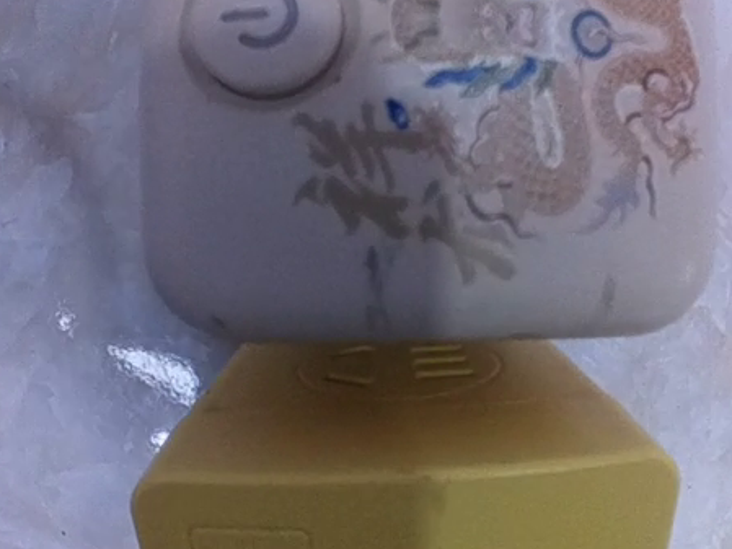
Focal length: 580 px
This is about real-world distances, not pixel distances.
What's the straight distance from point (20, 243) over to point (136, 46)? 0.055 m.
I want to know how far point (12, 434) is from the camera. 0.132 m.
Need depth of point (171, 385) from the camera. 0.134 m.
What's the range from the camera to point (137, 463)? 0.136 m.
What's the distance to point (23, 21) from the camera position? 0.116 m.
